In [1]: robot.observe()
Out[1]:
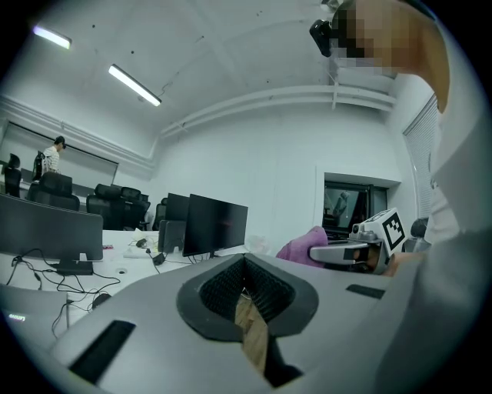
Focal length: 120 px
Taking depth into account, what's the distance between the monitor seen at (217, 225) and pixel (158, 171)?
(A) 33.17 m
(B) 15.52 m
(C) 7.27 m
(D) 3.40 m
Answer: D
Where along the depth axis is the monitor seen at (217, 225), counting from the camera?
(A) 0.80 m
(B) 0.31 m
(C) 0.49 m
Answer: A
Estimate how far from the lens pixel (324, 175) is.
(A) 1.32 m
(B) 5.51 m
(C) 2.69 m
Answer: A
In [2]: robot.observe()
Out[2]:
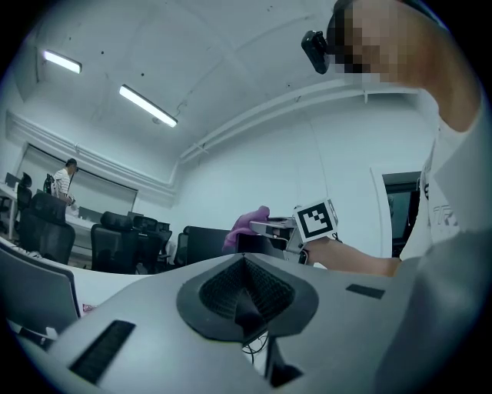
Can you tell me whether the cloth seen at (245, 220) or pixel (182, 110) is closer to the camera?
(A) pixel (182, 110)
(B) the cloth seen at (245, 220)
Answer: B
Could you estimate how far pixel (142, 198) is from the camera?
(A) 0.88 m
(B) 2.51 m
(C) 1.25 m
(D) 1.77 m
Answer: B
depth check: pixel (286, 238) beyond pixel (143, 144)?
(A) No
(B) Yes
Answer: A
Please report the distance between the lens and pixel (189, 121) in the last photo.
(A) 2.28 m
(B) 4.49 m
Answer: A
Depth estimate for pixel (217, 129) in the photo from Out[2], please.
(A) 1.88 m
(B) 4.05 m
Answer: A
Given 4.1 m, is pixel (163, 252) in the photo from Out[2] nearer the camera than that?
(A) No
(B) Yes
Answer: B
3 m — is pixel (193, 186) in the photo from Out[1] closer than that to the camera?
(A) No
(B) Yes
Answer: B
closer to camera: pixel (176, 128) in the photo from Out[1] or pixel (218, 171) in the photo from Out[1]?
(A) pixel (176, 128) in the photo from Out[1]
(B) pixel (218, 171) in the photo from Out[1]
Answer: B
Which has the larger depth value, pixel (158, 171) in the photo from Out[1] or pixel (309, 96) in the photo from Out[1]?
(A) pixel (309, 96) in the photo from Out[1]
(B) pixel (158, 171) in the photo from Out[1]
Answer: B
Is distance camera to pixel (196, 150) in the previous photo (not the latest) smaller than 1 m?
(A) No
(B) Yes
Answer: A
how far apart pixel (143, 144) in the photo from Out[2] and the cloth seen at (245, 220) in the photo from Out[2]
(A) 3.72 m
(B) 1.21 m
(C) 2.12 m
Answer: A
